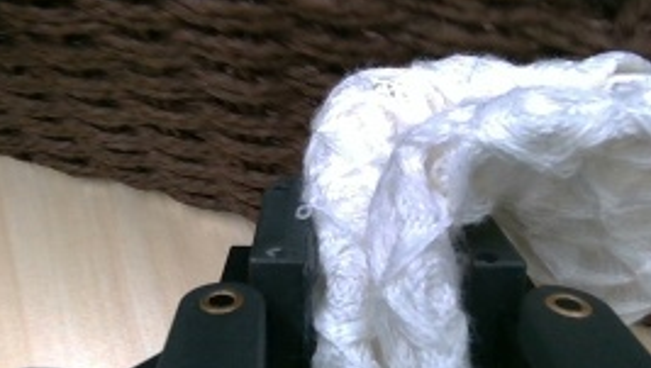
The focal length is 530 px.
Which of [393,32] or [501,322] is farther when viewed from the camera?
[393,32]

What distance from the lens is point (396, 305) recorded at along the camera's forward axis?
7.2cm

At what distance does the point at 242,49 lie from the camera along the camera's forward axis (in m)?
0.118

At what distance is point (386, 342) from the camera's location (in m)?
0.074

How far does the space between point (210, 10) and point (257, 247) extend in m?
0.058

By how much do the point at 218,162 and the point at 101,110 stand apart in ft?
0.123

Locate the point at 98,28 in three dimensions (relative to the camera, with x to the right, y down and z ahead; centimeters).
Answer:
(-5.5, -3.8, 12.5)

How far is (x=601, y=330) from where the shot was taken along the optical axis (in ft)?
0.213

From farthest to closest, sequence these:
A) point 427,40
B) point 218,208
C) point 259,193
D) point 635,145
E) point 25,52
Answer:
point 218,208 > point 259,193 > point 25,52 > point 427,40 > point 635,145

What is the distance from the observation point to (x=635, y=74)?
84 millimetres

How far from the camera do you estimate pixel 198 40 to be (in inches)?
4.66

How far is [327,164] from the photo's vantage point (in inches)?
3.34

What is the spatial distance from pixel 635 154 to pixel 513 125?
16 mm

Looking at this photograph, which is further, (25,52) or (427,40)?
(25,52)

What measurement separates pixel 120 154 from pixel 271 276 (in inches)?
4.71

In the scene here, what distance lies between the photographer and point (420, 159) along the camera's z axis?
2.98 inches

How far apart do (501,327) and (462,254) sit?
0.011m

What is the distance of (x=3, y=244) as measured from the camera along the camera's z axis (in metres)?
0.192

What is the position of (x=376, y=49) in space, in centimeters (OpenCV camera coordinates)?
(1.1, -2.8, 11.0)

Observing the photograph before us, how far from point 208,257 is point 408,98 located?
0.126 m

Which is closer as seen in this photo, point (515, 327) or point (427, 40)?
point (515, 327)

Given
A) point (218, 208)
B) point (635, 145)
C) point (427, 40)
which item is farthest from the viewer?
point (218, 208)

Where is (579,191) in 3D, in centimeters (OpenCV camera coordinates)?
(3.7, 0.1, 7.7)
